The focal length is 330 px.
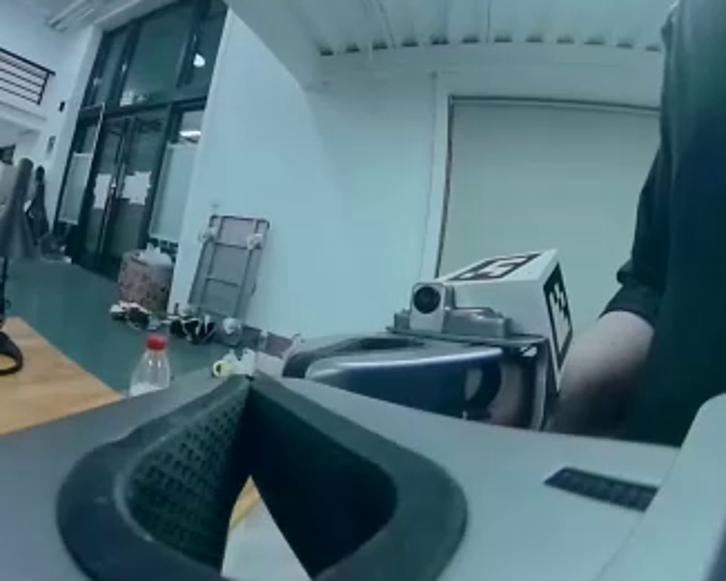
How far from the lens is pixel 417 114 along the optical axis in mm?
2490

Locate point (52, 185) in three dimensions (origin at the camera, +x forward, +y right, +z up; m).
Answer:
(3.574, -4.745, 1.480)

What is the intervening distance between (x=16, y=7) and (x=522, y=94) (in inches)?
294.07

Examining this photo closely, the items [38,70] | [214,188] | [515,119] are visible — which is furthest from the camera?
[38,70]

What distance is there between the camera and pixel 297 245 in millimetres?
2685

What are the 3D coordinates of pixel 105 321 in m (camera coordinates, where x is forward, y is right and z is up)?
(2.302, -2.088, -0.361)

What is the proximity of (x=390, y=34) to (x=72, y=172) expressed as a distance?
16.496ft

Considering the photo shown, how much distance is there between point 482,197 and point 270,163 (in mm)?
1735

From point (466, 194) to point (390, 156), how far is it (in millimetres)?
634

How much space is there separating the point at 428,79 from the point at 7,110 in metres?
6.523

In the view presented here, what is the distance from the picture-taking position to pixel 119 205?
3.500 m

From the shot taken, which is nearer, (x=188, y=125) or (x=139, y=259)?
(x=139, y=259)

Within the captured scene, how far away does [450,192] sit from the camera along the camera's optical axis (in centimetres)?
256.7

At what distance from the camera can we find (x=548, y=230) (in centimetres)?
246.2

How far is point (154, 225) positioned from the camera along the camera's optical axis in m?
3.349

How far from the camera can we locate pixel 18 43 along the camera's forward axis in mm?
2661

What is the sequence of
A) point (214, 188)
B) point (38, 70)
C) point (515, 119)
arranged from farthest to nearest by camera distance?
1. point (38, 70)
2. point (214, 188)
3. point (515, 119)

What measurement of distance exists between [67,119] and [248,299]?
463.5cm

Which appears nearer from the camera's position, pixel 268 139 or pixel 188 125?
pixel 268 139

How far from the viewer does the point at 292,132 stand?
2.663 metres

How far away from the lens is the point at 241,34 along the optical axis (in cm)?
271.4

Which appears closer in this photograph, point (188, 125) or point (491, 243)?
point (491, 243)

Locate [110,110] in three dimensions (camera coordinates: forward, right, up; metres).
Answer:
(3.495, -3.586, 2.606)
